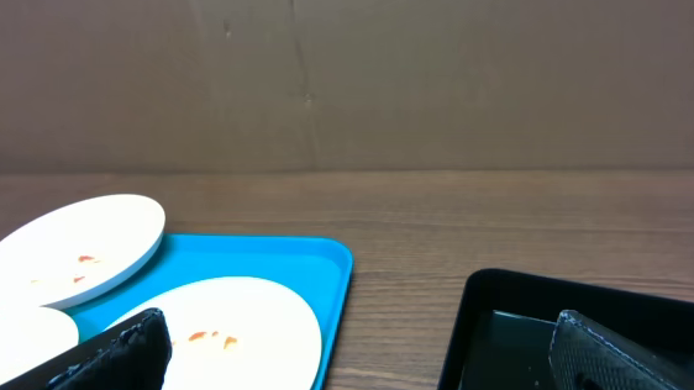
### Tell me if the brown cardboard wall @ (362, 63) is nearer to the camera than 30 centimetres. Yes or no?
No

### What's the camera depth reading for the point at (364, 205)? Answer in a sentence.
From the viewpoint of this photo, the point at (364, 205) is 54.5 centimetres away.

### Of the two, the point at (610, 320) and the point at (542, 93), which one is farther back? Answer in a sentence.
Of the point at (610, 320) and the point at (542, 93), the one farther from the camera is the point at (542, 93).

